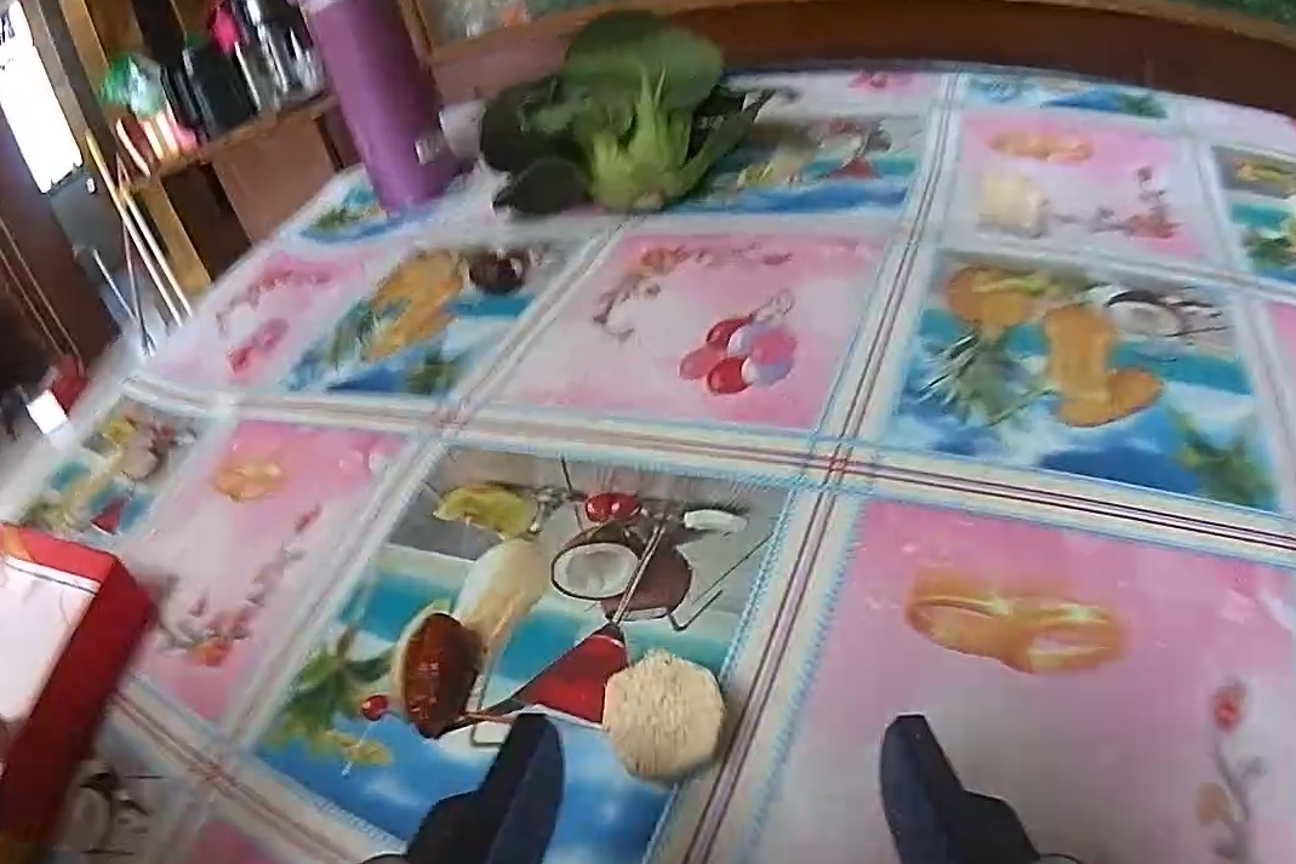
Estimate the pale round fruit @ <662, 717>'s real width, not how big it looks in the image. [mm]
Looks like 27 mm.
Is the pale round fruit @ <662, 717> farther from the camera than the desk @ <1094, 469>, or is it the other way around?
The desk, I'd say.
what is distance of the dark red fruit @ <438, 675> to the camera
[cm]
About 17.6 cm from the camera.
